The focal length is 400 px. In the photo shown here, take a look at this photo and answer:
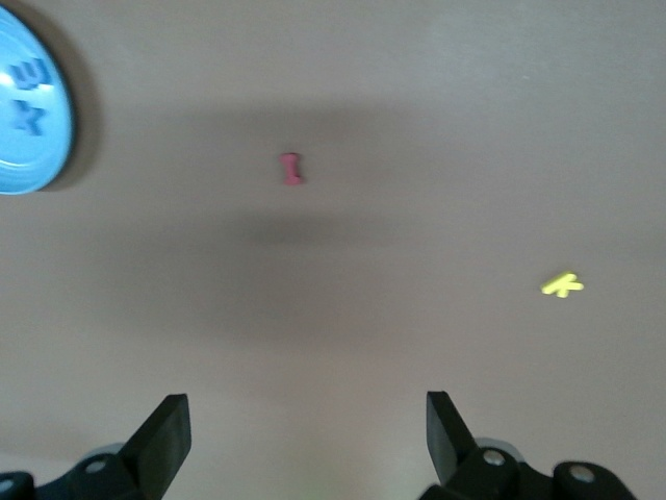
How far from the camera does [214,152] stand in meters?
0.422

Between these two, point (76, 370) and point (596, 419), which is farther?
point (76, 370)

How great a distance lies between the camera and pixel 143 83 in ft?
1.335

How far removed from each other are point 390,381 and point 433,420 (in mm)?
374

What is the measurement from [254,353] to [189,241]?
16.3 cm

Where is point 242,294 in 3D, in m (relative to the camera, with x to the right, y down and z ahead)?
(-0.111, 0.051, 0.483)

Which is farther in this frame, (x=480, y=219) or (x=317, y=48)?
(x=480, y=219)

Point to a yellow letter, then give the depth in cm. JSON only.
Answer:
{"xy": [562, 284], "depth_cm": 41.6}

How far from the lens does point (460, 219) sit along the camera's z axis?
410mm

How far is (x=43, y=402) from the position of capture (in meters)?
0.610

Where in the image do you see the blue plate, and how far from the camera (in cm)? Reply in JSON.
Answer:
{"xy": [58, 125], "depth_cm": 42.6}

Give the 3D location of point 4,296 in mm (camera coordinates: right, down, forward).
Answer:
(-449, 61, 542)

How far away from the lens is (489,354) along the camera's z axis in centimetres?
46.3

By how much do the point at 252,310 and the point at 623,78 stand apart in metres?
0.438

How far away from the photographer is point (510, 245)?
1.352 feet

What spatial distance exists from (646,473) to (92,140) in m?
0.760

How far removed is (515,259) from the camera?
41.7 centimetres

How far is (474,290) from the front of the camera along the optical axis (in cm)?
43.6
